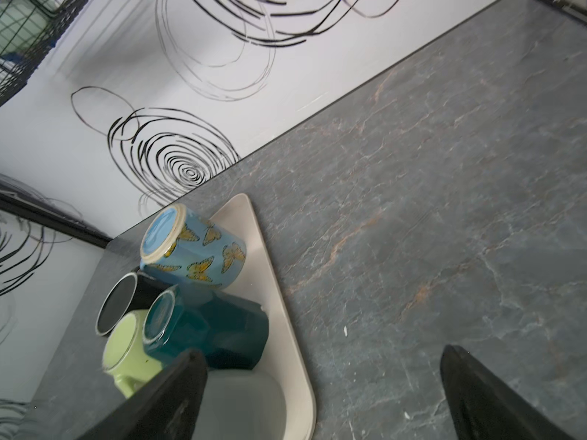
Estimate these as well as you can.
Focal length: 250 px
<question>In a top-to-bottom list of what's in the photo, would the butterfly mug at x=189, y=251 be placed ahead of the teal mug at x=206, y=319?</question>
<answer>yes</answer>
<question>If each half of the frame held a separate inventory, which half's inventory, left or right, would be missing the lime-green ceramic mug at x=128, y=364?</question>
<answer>right</answer>
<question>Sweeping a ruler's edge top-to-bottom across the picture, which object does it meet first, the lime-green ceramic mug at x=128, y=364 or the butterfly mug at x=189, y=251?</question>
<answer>the butterfly mug</answer>
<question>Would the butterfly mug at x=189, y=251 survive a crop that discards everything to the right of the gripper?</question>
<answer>yes</answer>
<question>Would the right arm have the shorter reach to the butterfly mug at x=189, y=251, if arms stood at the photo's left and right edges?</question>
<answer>no</answer>
